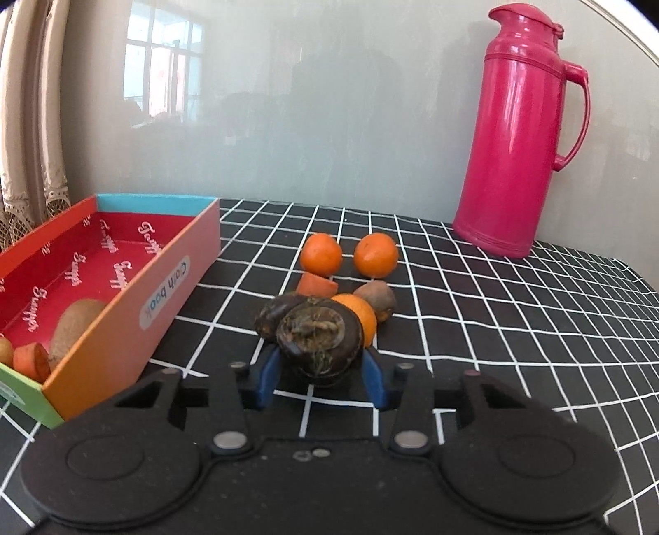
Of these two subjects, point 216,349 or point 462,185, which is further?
point 462,185

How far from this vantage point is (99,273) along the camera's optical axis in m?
0.24

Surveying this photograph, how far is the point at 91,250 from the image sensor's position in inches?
10.96

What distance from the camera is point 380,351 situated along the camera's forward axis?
0.21 metres

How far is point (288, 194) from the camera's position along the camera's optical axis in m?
0.49

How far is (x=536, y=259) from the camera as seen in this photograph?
380mm

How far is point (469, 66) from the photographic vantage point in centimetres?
35.2

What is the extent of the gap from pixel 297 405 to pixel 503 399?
12.0 centimetres

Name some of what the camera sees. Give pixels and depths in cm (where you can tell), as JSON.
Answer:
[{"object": "brown fruit", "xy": [377, 296], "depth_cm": 22.0}, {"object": "tall pink thermos", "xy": [523, 136], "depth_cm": 30.3}, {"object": "kiwi", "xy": [76, 325], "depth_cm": 12.7}, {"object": "red-lined box", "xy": [165, 296], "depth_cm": 19.1}, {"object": "dark brown water chestnut", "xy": [319, 336]}]

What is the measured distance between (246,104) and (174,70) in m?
0.16

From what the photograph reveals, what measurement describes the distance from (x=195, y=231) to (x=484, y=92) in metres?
0.41

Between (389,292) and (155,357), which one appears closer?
(155,357)

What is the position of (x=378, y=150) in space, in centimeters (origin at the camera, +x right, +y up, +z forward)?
(8.8, 20.2, 44.4)

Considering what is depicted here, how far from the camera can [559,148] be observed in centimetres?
38.8

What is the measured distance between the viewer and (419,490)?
42 millimetres

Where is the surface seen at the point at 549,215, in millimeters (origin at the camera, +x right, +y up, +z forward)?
(431, 121, 454)

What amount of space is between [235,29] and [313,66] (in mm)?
151

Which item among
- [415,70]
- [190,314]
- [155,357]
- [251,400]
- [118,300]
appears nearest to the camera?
[251,400]
